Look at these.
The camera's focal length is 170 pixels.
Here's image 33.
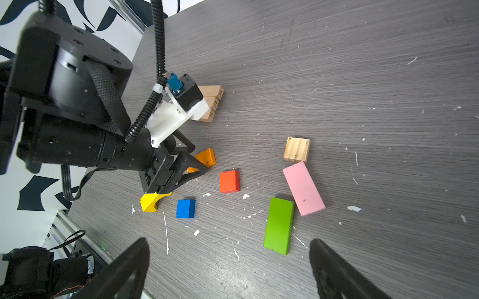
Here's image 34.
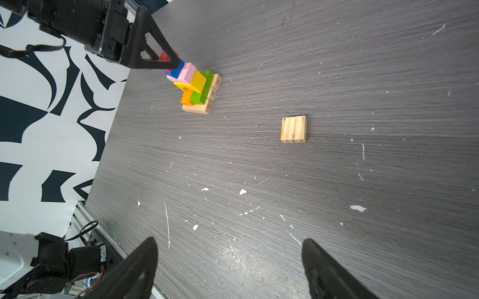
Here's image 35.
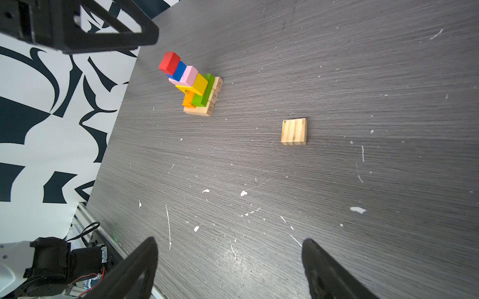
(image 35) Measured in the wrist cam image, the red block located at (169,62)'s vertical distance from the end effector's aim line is 3.3 inches up.
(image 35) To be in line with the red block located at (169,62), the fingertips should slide 3.7 inches to the left.
